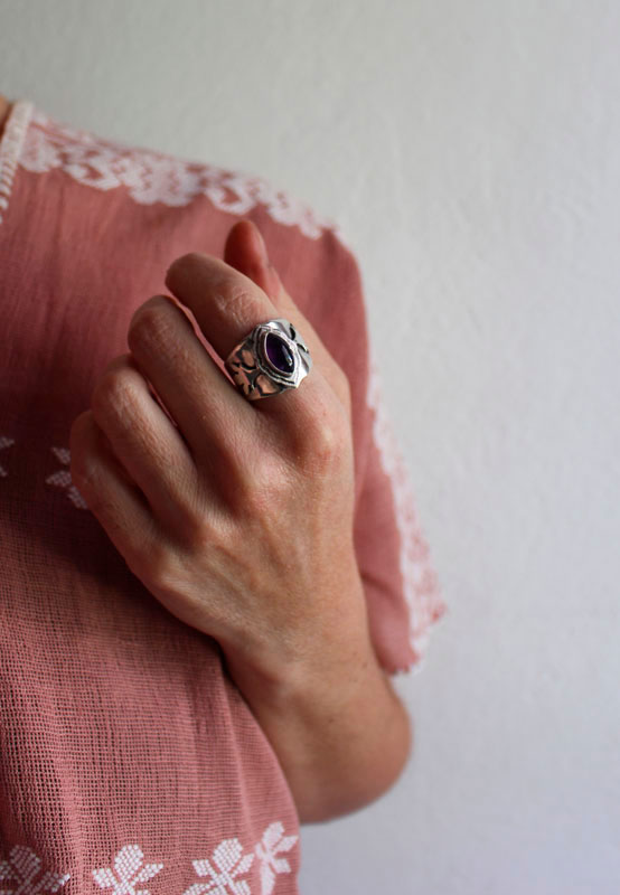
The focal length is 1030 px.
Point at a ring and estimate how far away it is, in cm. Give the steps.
Pixel: (269, 360)
Edges: (235, 384), (301, 338)
Size in the image = √((301 - 235)² + (384 - 338)²) = 80 px
Real size ≈ 2.3 cm
Depth = focal length · real size / size in the image = 1030 · 2.3 / 80 = 29.6 cm
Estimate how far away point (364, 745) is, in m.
0.381
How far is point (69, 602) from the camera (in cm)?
31.7
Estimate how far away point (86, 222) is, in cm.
34.7
